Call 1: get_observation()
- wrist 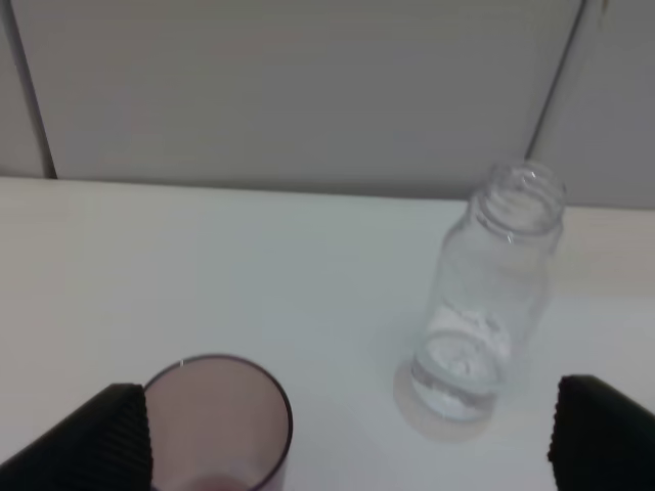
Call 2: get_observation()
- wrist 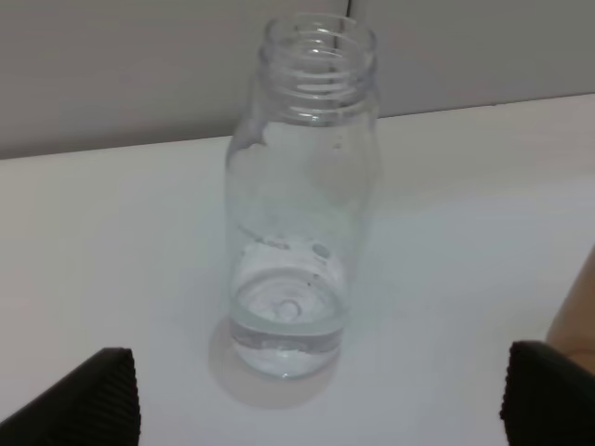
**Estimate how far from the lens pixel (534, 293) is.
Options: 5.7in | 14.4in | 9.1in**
14.4in

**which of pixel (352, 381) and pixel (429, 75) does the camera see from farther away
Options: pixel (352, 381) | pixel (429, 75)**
pixel (429, 75)

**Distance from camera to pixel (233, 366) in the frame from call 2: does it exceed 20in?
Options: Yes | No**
No

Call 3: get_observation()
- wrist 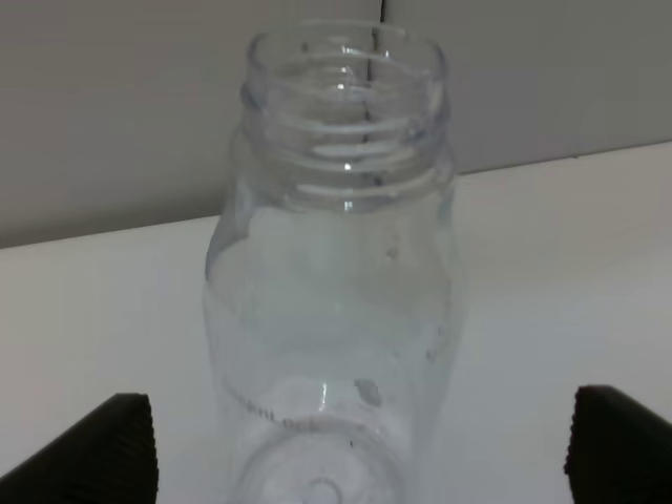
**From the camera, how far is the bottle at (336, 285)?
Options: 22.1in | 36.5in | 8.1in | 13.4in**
13.4in

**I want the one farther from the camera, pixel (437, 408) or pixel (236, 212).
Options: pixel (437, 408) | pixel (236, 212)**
pixel (236, 212)

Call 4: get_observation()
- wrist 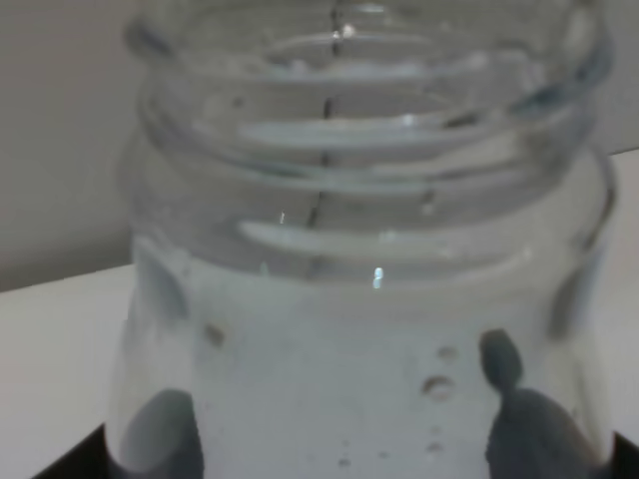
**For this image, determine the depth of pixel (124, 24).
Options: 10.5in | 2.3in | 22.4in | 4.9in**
10.5in

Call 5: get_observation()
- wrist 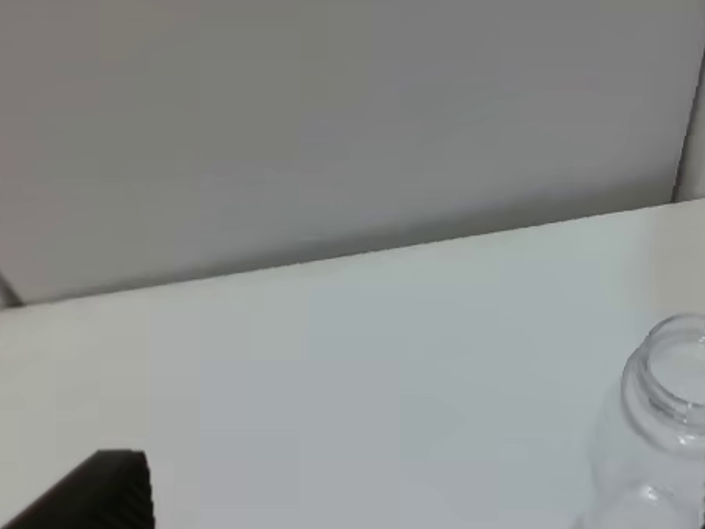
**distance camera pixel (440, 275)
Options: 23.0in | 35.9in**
23.0in

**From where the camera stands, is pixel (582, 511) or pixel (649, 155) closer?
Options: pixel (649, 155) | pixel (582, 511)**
pixel (582, 511)

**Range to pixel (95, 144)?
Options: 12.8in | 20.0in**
20.0in

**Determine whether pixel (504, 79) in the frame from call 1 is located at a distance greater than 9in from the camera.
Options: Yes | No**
Yes

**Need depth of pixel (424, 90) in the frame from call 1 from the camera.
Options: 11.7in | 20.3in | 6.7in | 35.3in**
20.3in

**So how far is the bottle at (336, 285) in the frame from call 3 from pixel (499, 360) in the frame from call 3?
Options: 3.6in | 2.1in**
3.6in

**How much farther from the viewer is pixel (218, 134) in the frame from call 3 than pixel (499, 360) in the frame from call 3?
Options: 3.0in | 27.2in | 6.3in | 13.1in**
3.0in

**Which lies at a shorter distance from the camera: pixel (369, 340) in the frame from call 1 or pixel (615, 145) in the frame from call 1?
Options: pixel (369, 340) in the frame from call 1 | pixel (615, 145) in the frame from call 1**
pixel (369, 340) in the frame from call 1

